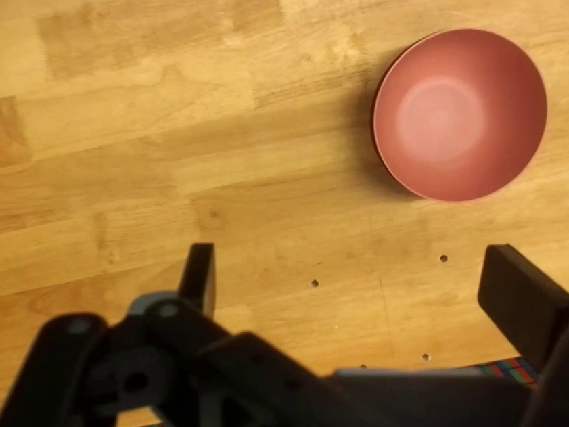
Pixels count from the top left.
distance camera pixel (562, 99)
I need it in mm.
=> 584 mm.
What's the distance from my viewpoint to pixel (452, 209) in mm?
=> 608 mm.
What distance is pixel (137, 373) from the camera at in mm?
=> 111 mm.
Looking at this photo, what's the depth of pixel (534, 119) in mm?
=> 540 mm.
What distance is pixel (482, 222) from the camera at in mm?
=> 613 mm.
